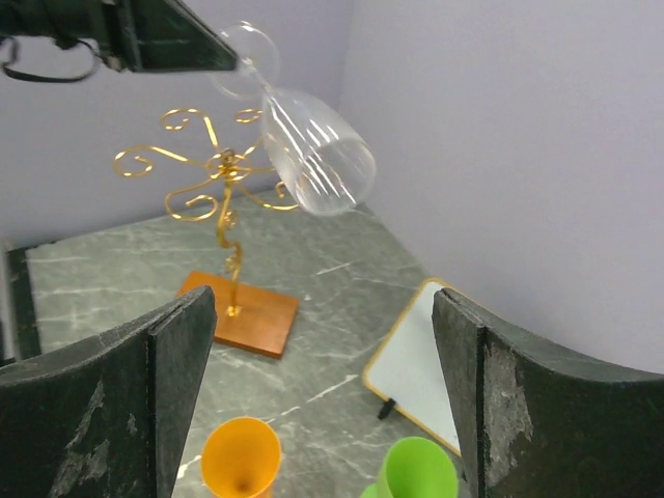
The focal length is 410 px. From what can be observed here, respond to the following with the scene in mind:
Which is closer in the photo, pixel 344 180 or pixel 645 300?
pixel 344 180

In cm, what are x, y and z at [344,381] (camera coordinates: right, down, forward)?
(0.9, 22.6, 68.3)

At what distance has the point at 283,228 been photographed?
0.915 m

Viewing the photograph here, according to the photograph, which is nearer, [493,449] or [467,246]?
[493,449]

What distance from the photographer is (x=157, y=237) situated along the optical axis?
837 mm

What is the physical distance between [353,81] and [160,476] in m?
0.925

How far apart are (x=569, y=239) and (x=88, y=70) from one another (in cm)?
79.5

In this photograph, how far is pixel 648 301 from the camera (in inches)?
20.58

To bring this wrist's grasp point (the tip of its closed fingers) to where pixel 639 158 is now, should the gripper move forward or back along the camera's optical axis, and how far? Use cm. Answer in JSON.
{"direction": "forward", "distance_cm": 33.8}

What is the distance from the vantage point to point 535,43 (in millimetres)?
557

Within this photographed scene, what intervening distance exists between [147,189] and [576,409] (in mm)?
920

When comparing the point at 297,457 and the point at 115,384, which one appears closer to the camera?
the point at 115,384

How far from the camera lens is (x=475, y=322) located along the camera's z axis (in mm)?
109

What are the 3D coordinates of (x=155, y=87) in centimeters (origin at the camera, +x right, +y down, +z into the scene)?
(-33.2, -28.5, 72.8)

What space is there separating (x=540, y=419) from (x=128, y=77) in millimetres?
795

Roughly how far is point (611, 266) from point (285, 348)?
512mm

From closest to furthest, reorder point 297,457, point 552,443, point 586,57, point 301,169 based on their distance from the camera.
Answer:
point 552,443, point 301,169, point 586,57, point 297,457

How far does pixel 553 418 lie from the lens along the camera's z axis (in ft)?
0.235

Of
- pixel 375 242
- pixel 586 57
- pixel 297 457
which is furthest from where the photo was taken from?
pixel 375 242

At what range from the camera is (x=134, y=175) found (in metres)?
0.804

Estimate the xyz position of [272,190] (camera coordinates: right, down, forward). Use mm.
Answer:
(-167, -137, 1008)

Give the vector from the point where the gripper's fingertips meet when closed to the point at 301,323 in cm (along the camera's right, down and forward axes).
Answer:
(-6.7, 12.5, 60.0)

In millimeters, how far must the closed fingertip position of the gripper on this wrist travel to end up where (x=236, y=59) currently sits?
295

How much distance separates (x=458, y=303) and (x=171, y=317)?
8.3cm

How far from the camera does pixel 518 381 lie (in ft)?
0.277

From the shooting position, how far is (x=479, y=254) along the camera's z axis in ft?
2.462

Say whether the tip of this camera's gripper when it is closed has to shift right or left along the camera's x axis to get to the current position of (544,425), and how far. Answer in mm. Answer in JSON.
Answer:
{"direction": "right", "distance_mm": 41}
